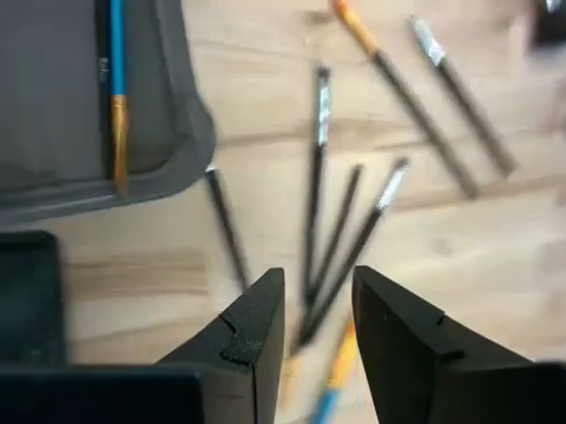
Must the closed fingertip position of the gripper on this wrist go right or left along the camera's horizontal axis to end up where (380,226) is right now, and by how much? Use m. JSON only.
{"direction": "right", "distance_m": 0.057}

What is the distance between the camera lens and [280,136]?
0.23 metres

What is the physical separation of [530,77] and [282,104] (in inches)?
7.91

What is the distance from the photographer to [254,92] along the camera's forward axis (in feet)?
0.75

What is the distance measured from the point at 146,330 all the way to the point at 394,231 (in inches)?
6.82

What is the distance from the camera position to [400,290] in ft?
0.29

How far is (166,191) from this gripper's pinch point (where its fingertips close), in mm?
138

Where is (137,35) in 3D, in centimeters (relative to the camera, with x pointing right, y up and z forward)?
(-7.9, 9.5, 20.6)

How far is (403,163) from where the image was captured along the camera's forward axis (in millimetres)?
263

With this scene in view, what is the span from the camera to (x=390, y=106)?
25.6 cm

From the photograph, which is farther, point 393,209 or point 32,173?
point 393,209

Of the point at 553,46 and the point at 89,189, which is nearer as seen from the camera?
the point at 89,189

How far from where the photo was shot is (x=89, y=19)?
7.80 inches

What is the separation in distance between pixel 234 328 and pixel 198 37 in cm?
19.3

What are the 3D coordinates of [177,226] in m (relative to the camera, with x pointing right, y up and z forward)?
(-0.061, -0.009, 0.222)

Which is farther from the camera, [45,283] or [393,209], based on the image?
[393,209]

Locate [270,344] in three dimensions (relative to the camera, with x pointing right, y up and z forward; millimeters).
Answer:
(-2, -25, 73)

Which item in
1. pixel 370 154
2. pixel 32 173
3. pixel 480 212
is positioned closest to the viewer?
pixel 32 173

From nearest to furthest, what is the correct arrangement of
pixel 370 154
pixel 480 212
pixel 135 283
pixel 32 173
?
pixel 32 173, pixel 135 283, pixel 370 154, pixel 480 212

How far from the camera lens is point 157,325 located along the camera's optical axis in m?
0.23

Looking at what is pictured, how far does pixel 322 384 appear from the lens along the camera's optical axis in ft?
0.86

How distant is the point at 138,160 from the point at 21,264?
8.1 cm

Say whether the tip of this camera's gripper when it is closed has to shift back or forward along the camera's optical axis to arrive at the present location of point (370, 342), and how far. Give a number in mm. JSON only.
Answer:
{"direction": "back", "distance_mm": 22}

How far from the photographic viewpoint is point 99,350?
217 millimetres

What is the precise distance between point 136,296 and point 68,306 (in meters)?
0.04

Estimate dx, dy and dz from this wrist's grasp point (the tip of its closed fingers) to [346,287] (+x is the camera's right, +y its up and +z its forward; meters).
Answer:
(0.033, -0.032, 0.151)

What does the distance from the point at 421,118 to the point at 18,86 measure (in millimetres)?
241
